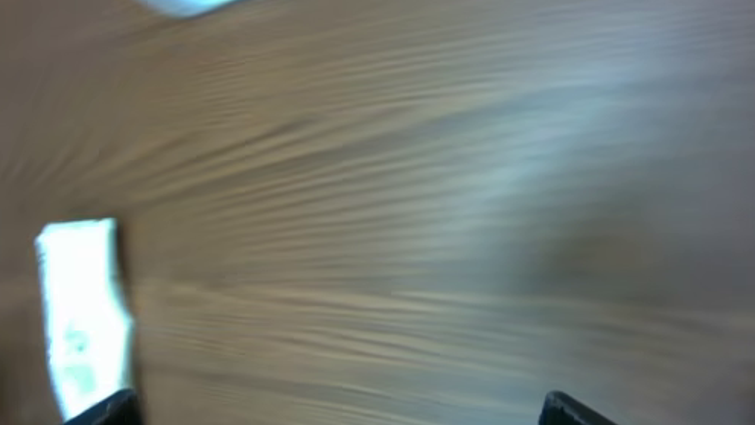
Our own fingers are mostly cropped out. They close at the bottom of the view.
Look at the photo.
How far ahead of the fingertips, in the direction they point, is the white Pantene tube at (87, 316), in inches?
10.8

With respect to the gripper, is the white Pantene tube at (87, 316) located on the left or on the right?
left

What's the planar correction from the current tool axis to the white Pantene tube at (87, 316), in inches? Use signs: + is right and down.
-8.3, 6.3

